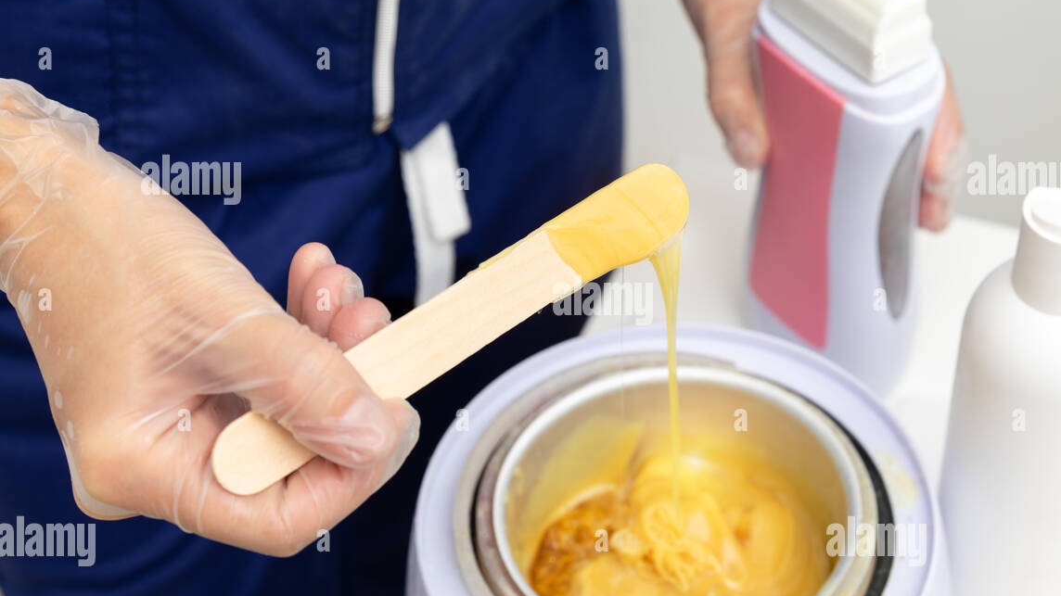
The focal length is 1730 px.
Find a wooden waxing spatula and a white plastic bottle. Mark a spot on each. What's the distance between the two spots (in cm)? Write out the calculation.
Wooden waxing spatula: at (480, 309), depth ≈ 50.3 cm
White plastic bottle: at (1035, 423), depth ≈ 51.7 cm
Difference in the image plane ≈ 16.9 cm
Depth difference = 51.7 - 50.3 = 1.4 cm
Total distance = sqrt(difference in the image plane^2 + depth difference^2) = sqrt(16.9^2 + 1.4^2) = 17.0 cm
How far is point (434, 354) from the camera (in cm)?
50.2
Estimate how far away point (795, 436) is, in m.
0.59
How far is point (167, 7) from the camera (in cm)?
60.3
